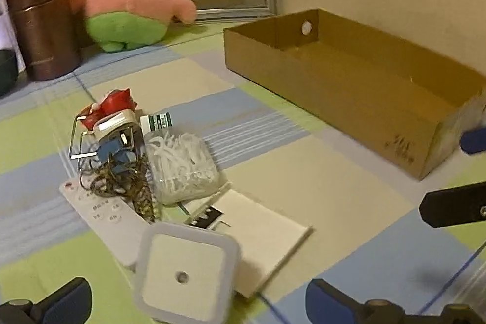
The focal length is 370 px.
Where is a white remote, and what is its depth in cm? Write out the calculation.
Location: (104, 218)
Edges: (93, 231), (127, 203)
Size in pixels = √((127 − 93)² + (231 − 203)²) = 44 px
True size ≈ 3.8 cm
Depth = focal length × true size / size in pixels = 370 × 3.8 / 44 = 32.0 cm
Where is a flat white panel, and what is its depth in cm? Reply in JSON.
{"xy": [259, 230], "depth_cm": 29.6}
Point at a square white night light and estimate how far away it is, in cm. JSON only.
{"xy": [186, 278], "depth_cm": 22.5}
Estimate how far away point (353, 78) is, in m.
0.490
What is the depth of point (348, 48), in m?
0.552
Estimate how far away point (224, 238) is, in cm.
22.3
